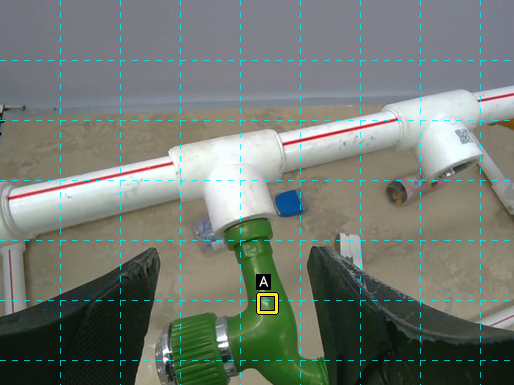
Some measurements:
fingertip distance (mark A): 4 cm
